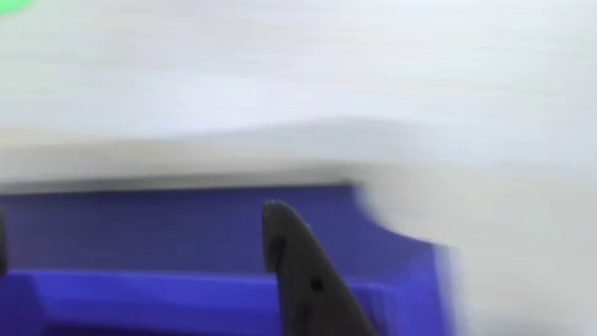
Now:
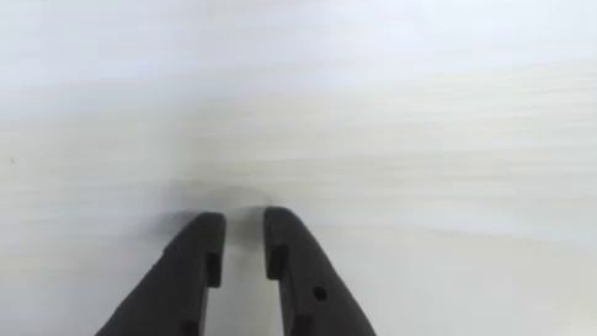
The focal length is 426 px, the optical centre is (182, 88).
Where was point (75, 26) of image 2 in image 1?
[522, 142]
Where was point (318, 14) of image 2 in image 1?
out of view
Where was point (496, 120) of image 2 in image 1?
out of view
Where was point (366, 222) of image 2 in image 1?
out of view
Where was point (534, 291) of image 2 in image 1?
out of view
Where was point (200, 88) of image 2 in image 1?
[584, 187]
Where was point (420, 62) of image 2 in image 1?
out of view
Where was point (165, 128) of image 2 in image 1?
[554, 205]
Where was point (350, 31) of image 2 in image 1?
out of view
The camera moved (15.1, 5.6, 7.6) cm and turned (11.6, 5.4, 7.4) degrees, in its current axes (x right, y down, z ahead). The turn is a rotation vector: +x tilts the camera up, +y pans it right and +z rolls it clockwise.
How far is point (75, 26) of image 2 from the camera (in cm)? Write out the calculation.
Same point in image 1: (522, 142)
Lens distortion: small
With the camera's turn undone = (522, 142) rotated by (-11.6, -5.4, -7.4) degrees = (480, 185)
Shift in x = 480 − 75 = 405 px
Pixels from centre = 480 − 182 = 298 px
Depth = (focal length × move right − pixels from centre × move ahead) / shift = (426 × 15.1 − 298 × 7.6) / 405 = (6432.6 − 2264.8) / 405 = 4167.8 / 405 = 10.3 cm
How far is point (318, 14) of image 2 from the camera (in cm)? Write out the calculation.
Same point in image 1: out of view, so can't triangulate
Estimated depth ≈ 9.7 cm
